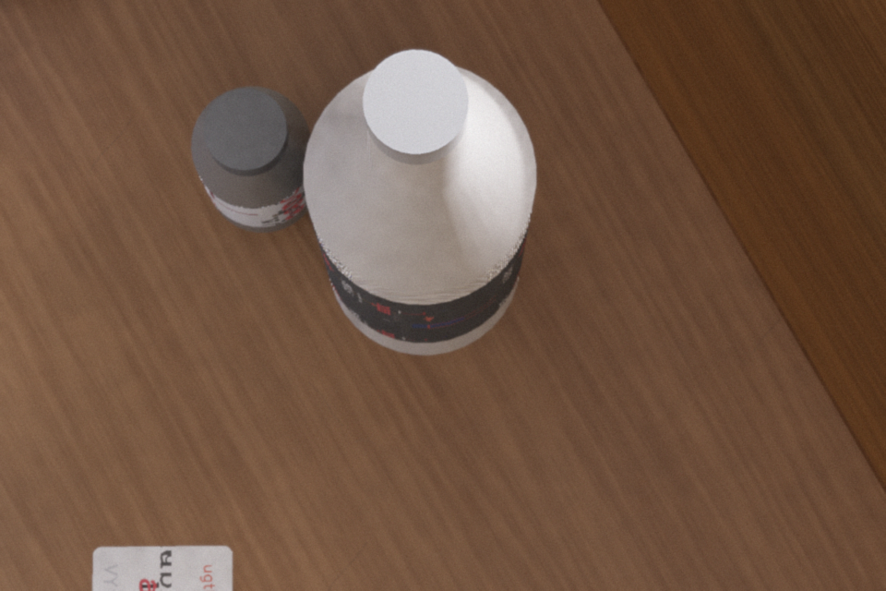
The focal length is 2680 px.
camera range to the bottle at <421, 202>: 82.4 centimetres
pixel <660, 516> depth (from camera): 104.4 centimetres
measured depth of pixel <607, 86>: 106.7 centimetres
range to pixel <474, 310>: 95.8 centimetres
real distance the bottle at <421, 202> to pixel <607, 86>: 26.0 centimetres
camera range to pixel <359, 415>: 104.9 centimetres
